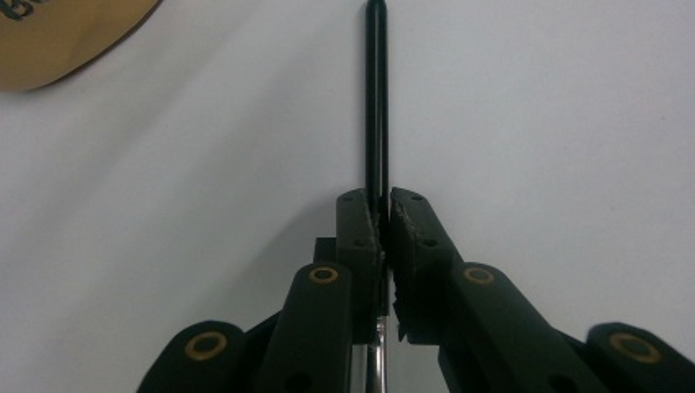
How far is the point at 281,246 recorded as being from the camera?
0.112 m

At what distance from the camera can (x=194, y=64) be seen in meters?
0.119

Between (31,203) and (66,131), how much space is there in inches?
1.01

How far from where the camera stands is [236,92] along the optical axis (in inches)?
4.65

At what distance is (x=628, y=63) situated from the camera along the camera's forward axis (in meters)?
0.119

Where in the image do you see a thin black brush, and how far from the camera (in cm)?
(377, 99), 11.1 cm

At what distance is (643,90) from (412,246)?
10.6 centimetres

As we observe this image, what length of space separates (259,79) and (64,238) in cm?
8.1

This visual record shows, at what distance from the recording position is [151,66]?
0.391 ft

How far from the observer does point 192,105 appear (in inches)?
4.63

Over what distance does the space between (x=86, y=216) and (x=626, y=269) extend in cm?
17.3

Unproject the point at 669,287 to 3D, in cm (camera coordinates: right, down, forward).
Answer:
(10.1, 2.8, 11.1)

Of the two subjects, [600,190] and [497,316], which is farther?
[600,190]

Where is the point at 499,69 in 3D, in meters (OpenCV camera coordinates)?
(0.051, -0.043, 0.119)

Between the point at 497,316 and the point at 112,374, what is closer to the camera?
the point at 497,316

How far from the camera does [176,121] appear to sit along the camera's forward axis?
117 millimetres

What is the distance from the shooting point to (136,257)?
11.2 centimetres

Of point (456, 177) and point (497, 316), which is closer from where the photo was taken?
point (497, 316)
